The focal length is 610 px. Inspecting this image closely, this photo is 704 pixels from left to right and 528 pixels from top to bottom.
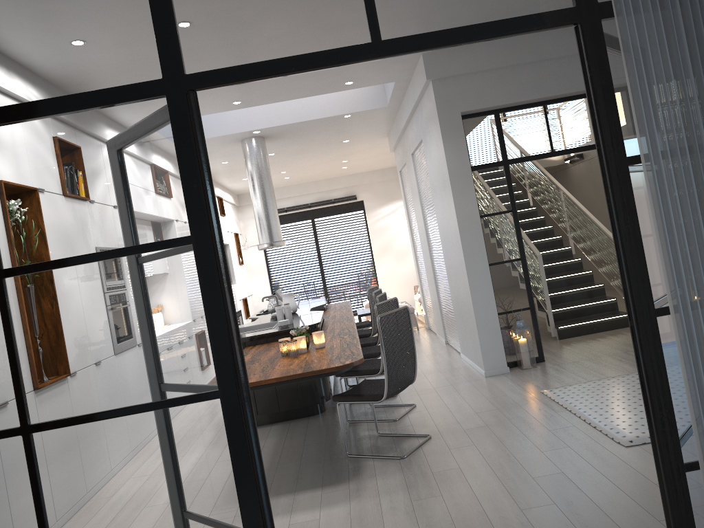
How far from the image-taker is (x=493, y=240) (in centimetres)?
641

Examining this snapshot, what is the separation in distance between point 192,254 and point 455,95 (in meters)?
4.78

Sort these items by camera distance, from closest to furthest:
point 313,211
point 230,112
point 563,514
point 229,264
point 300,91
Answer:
point 563,514
point 300,91
point 230,112
point 229,264
point 313,211

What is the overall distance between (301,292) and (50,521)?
12721mm

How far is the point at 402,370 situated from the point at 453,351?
140 inches

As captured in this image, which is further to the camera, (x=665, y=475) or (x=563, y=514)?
(x=563, y=514)

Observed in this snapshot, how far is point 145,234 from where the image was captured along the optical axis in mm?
1999

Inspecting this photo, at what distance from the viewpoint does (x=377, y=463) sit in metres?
4.26

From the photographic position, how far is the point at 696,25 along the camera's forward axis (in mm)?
1779

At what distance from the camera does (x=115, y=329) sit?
78.5 inches

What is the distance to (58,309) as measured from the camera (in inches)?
78.4

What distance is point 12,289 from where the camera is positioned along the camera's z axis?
1.99 metres

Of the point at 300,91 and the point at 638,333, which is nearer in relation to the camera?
the point at 638,333

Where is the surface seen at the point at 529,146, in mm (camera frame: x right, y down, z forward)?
(1876, -1069, 6432)

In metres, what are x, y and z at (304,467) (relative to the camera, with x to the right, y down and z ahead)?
(-0.34, 1.60, 4.45)

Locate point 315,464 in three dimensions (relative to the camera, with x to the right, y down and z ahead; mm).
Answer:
(-265, 1589, 4477)

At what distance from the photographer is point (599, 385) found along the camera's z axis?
5.10 metres

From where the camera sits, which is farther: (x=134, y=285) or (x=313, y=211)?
(x=313, y=211)

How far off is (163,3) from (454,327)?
6.31 m

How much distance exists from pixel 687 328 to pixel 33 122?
2134 millimetres

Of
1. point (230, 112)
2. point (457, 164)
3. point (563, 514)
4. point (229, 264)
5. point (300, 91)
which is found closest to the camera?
point (563, 514)

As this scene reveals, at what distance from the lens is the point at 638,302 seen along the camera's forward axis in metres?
2.02

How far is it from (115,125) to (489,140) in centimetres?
501
